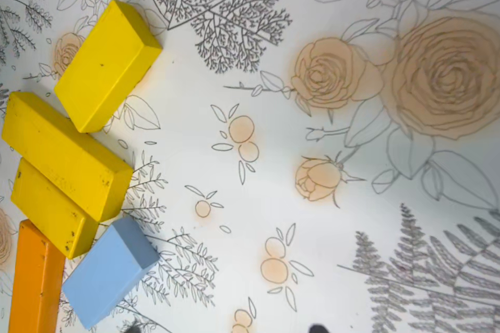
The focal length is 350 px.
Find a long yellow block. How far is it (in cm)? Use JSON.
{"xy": [64, 152], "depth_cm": 19.1}
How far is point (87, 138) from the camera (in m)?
0.20
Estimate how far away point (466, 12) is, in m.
0.12
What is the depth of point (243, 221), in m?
0.16
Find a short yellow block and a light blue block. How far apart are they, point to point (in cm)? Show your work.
Short yellow block: at (119, 50), depth ≈ 16.8 cm
Light blue block: at (119, 259), depth ≈ 18.1 cm
Gap across the image ≈ 9.7 cm
Depth gap = 18.1 - 16.8 = 1.3 cm
Distance = √(gap across the image² + depth gap²) = √(9.7² + 1.3²) = 9.8 cm
